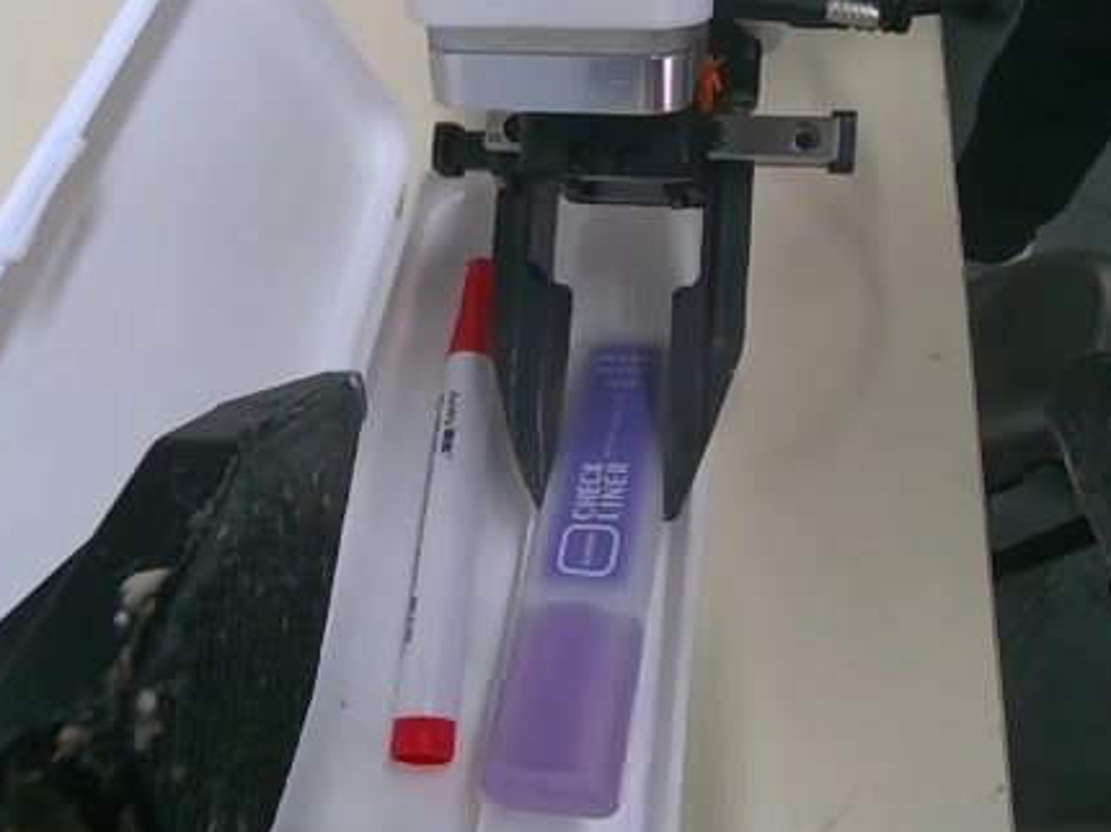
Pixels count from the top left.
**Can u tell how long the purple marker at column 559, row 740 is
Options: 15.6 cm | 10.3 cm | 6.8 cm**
10.3 cm

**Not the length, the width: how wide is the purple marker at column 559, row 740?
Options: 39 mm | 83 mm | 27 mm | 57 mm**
27 mm

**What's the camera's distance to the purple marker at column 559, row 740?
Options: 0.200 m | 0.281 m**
0.200 m

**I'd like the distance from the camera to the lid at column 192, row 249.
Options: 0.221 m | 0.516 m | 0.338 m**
0.221 m

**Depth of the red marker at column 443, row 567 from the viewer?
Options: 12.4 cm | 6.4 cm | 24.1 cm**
24.1 cm

